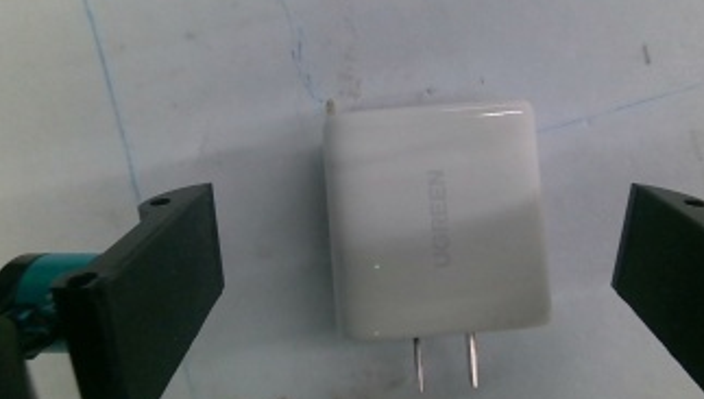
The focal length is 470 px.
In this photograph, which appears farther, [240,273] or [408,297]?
[240,273]

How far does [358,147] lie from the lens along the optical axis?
0.093 meters

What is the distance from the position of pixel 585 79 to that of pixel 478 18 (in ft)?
0.105

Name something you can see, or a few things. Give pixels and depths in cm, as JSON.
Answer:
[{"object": "white UGREEN charger", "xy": [434, 221], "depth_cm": 9.1}]

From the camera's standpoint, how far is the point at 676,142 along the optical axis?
117 millimetres

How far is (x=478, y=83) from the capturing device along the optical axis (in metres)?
0.121

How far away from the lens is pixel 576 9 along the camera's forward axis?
0.396 feet

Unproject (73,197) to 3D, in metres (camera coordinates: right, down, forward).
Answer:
(-0.073, -0.001, 0.127)

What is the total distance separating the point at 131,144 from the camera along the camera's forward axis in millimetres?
127

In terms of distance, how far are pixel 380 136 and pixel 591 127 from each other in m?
0.062

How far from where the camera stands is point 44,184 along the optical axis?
0.128 m

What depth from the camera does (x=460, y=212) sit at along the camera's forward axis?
0.091 metres

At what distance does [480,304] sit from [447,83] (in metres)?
0.059

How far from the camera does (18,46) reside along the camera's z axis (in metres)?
0.130

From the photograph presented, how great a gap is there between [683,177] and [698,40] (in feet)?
0.120

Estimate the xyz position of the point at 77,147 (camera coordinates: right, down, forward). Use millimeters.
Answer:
(-73, -14, 128)

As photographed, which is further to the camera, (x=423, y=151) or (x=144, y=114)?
(x=144, y=114)
